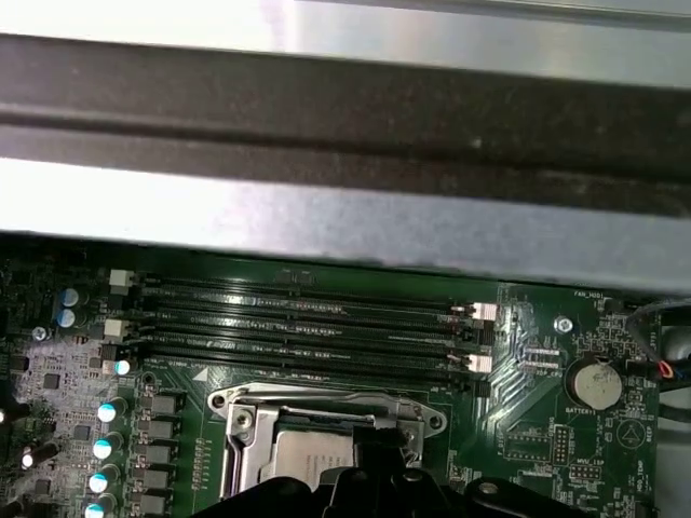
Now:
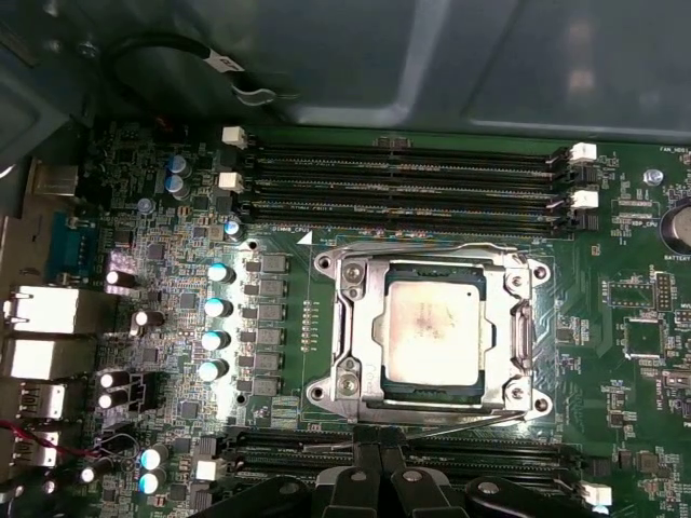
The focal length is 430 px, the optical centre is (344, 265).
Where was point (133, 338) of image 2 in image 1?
[26, 468]
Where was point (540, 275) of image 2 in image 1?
[435, 425]
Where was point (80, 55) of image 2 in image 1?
out of view
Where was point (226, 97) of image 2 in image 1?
hidden
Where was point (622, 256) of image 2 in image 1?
[523, 406]
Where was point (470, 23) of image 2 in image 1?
hidden
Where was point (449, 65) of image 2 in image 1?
hidden
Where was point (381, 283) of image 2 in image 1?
[270, 431]
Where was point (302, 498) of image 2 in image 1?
on the gripper
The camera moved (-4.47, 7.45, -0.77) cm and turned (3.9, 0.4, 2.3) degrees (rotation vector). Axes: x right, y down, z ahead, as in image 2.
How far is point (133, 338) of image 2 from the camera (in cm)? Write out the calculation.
In image 1: (26, 468)
Lens distortion: small
With the camera's turn undone = (26, 468) rotated by (-3.9, -0.4, -2.3) degrees = (19, 520)
Shift in y = 520 - 338 = 182 px
Pixels from centre = 520 - 265 = 255 px
Depth = (focal length × move down - pixels from centre × move ahead) / shift = (430 × 7.45 - 255 × (-0.77)) / 182 = (3203.5 - (-196.35)) / 182 = 3399.85 / 182 = 18.7 cm
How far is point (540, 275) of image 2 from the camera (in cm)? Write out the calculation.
In image 1: (435, 425)
Lens distortion: small
With the camera's turn undone = (435, 425) rotated by (-3.9, -0.4, -2.3) degrees = (441, 455)
Shift in y = 455 - 275 = 180 px
Pixels from centre = 455 - 265 = 190 px
Depth = (focal length × move down - pixels from centre × move ahead) / shift = (430 × 7.45 - 190 × (-0.77)) / 180 = (3203.5 - (-146.3)) / 180 = 3349.8 / 180 = 18.6 cm
